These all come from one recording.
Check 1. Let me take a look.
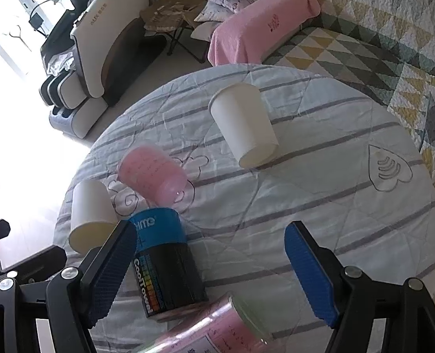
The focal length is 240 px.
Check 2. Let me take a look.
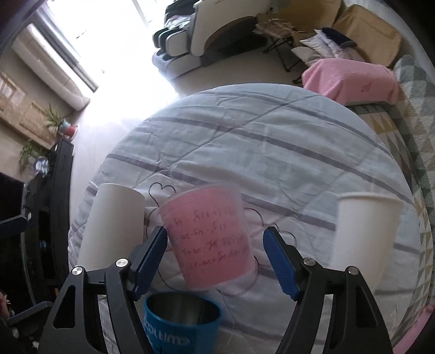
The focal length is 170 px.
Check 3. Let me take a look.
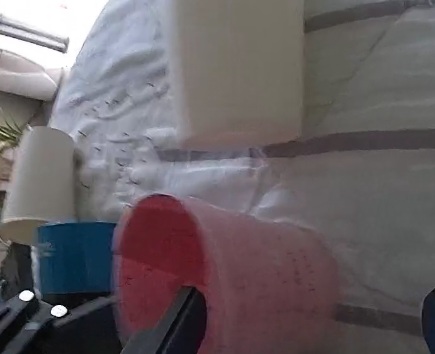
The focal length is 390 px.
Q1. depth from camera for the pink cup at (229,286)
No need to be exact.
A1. From the lens, the pink cup at (229,286) is about 4 inches away.

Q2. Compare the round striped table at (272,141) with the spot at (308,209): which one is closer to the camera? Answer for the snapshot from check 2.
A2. Between the round striped table at (272,141) and the spot at (308,209), the one that comes first in depth is the spot at (308,209).

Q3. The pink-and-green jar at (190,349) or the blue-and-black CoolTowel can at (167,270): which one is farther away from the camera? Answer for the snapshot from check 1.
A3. Between the pink-and-green jar at (190,349) and the blue-and-black CoolTowel can at (167,270), the object deeper in the scene is the blue-and-black CoolTowel can.

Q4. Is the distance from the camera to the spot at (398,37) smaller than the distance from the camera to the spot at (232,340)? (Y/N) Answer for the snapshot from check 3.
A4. N

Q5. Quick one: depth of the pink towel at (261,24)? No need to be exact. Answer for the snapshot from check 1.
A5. The pink towel at (261,24) has a depth from the camera of 30 inches.

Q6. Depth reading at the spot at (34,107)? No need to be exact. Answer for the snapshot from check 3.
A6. The distance between the lens and the spot at (34,107) is 96 inches.

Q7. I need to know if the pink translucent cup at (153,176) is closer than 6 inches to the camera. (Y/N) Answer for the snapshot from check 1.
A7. N

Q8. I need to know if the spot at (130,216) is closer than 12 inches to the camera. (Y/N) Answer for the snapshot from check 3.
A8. Y

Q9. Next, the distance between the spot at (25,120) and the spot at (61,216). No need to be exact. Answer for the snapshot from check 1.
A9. The distance from the spot at (25,120) to the spot at (61,216) is 98 inches.

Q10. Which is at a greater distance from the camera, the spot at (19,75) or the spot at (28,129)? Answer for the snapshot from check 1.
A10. Between the spot at (19,75) and the spot at (28,129), the object deeper in the scene is the spot at (28,129).

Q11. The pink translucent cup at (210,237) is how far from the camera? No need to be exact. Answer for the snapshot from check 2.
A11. The pink translucent cup at (210,237) appears at a camera distance of 4 inches.

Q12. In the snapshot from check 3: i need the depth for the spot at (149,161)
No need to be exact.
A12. The spot at (149,161) has a depth from the camera of 10 inches.

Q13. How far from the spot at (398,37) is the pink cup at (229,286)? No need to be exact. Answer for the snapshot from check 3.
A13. As the crow flies, the pink cup at (229,286) to the spot at (398,37) is 5 inches.

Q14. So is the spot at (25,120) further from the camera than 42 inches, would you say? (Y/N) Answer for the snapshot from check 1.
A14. Y

